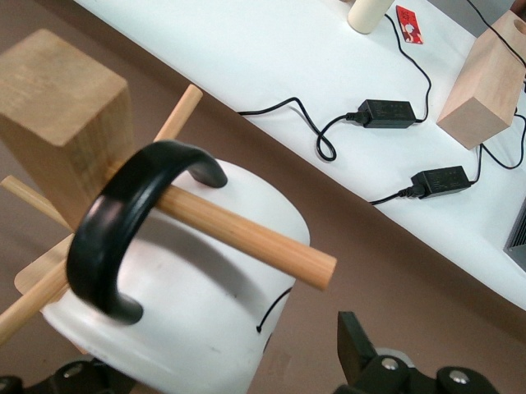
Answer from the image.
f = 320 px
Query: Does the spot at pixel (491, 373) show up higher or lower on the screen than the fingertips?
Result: lower
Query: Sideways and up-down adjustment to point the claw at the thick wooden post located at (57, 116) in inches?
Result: left by 1.5 inches, then up by 3.5 inches
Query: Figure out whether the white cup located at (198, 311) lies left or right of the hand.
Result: left
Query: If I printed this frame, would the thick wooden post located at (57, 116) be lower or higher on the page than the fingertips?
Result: higher
